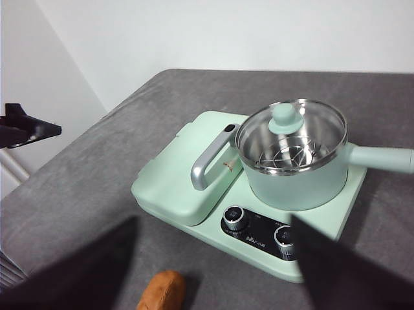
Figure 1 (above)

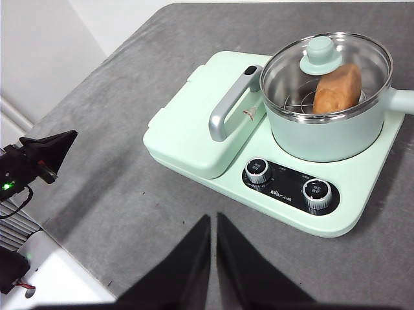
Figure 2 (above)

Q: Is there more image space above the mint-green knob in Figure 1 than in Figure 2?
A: yes
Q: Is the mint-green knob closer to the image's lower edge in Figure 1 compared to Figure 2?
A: yes
